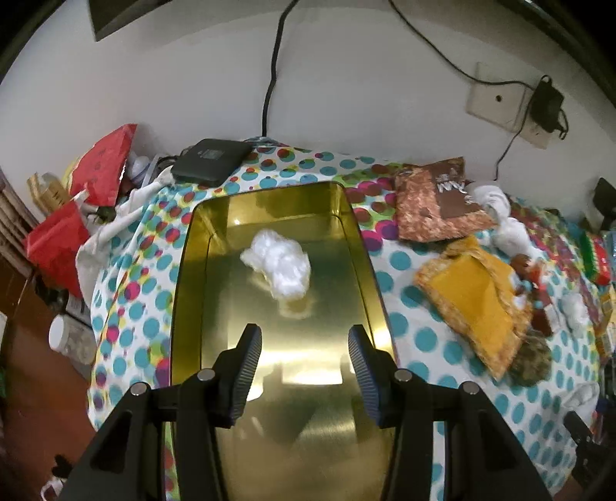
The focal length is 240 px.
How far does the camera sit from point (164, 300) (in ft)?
0.747

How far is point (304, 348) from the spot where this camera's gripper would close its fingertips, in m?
0.073

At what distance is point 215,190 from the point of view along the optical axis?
0.307 meters

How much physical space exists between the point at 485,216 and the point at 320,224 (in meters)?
0.193

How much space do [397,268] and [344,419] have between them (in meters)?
0.157

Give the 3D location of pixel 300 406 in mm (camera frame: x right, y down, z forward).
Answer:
(-3, 114, 168)

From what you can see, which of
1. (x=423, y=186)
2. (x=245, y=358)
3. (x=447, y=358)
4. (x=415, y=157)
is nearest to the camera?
(x=245, y=358)

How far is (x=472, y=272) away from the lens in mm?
174

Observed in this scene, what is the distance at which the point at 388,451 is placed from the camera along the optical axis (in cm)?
13.9

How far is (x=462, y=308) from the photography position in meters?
0.179

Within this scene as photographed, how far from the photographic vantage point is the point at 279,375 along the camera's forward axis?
183 mm

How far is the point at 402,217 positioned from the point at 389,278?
0.250 feet

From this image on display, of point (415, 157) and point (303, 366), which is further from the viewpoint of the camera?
point (415, 157)

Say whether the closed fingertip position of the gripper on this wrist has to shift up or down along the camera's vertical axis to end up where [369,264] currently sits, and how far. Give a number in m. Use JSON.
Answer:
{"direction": "up", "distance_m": 0.036}

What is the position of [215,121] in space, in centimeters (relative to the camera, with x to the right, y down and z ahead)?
(-15.5, -25.3, 33.9)

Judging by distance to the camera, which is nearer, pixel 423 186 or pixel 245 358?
pixel 245 358

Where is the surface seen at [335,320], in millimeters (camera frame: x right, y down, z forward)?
(28, 48, 205)

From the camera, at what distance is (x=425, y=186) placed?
9.55 inches

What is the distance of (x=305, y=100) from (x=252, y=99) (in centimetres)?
8.6

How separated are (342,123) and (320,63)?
0.334 ft

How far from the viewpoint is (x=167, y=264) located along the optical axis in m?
0.252

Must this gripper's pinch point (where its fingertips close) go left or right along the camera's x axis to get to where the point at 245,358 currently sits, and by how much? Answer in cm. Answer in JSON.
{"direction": "left", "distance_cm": 2.4}

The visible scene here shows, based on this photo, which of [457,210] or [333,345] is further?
[457,210]

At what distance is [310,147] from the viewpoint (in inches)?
13.97

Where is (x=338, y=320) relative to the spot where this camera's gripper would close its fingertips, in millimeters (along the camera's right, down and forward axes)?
(31, 13, 74)

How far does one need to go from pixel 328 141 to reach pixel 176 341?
0.343 meters

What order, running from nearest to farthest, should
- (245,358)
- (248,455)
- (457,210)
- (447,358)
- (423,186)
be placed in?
(245,358)
(248,455)
(447,358)
(457,210)
(423,186)
